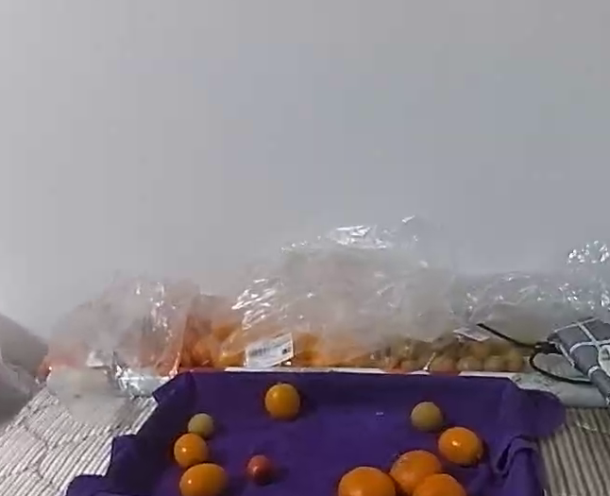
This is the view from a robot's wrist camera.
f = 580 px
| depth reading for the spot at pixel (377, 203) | 26.7 inches |
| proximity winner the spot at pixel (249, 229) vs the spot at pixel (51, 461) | the spot at pixel (51, 461) |
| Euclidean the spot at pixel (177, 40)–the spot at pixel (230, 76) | 3.4 inches |
